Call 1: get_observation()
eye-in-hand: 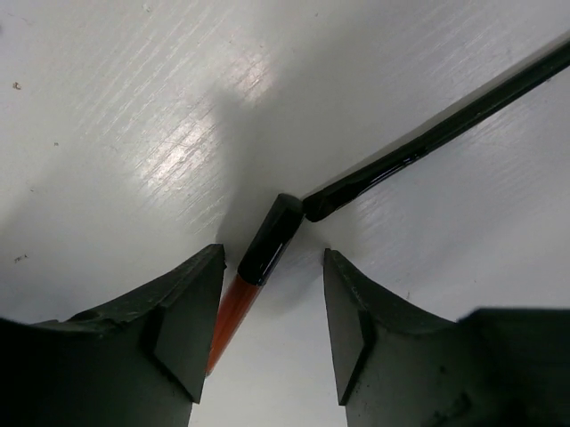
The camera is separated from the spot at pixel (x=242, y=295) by sixteen centimetres.
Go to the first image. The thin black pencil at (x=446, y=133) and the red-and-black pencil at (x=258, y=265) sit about nine centimetres from each other.
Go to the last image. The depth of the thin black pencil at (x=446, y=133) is thirteen centimetres.
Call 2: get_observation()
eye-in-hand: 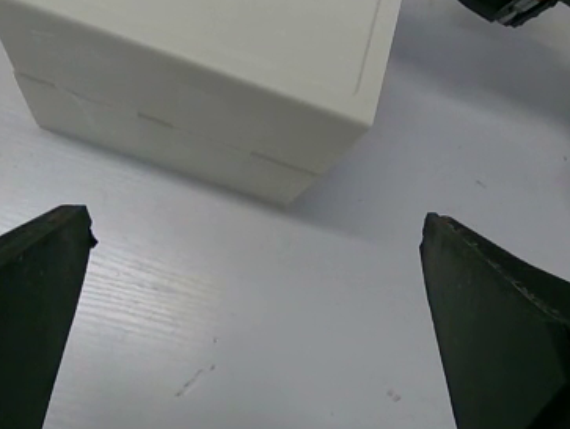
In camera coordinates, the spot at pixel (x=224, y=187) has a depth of forty centimetres.
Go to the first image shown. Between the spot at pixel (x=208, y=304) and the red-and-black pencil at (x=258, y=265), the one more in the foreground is the spot at pixel (x=208, y=304).
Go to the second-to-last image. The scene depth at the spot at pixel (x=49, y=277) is sixteen centimetres.
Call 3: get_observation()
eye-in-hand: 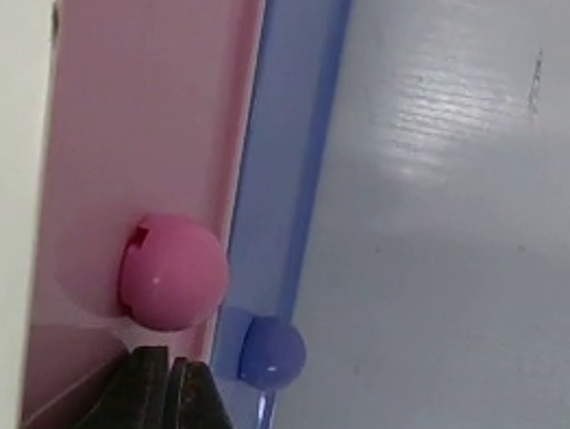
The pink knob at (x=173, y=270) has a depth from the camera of thirteen centimetres.
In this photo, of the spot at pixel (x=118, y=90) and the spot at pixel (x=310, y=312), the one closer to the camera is the spot at pixel (x=118, y=90).
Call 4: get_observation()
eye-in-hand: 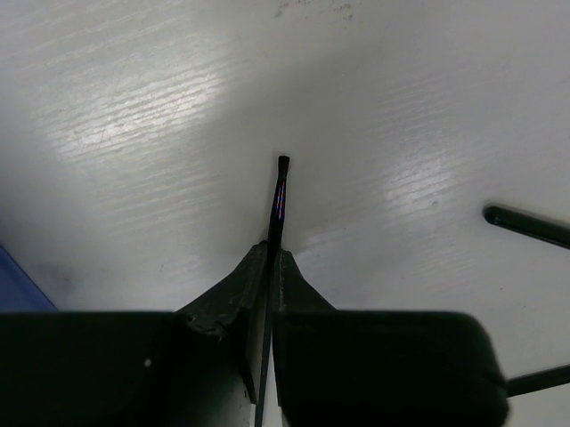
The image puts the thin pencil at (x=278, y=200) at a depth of fourteen centimetres.
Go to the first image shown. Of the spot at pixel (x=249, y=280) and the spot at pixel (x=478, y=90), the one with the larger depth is the spot at pixel (x=249, y=280).
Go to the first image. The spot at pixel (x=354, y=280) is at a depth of ten centimetres.
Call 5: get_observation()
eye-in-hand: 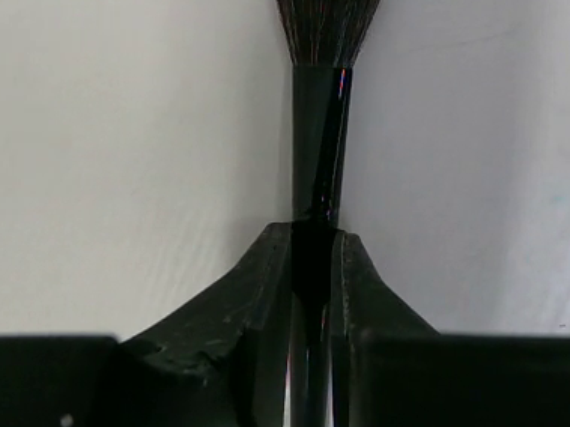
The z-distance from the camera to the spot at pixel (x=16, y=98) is sixteen centimetres.
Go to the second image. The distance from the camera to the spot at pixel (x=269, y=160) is thirty-three centimetres.
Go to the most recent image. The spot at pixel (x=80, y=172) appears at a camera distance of sixteen centimetres.
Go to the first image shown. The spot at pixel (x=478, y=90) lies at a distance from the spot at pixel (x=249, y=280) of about twelve centimetres.
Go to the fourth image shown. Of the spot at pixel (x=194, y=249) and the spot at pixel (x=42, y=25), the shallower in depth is the spot at pixel (x=42, y=25).
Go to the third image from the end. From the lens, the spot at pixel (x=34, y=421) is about eleven centimetres away.
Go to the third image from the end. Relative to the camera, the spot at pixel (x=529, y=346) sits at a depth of twenty-four centimetres.
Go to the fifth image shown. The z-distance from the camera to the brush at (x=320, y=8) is thirteen centimetres.
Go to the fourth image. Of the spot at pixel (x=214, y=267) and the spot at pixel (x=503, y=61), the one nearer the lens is the spot at pixel (x=503, y=61).
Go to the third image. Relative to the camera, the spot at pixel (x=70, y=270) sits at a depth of twelve centimetres.
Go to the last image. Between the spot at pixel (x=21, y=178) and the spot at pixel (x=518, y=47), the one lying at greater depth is the spot at pixel (x=21, y=178).
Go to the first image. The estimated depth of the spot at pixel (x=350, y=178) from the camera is fourteen centimetres.
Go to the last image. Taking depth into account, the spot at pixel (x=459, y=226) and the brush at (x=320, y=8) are six centimetres apart.
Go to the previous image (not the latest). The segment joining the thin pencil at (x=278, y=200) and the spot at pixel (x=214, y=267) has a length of four centimetres.
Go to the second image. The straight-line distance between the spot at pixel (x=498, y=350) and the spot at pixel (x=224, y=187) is thirty-one centimetres.
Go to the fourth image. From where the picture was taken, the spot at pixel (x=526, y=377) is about twenty centimetres away.
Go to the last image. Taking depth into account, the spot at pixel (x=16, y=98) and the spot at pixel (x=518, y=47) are thirteen centimetres apart.
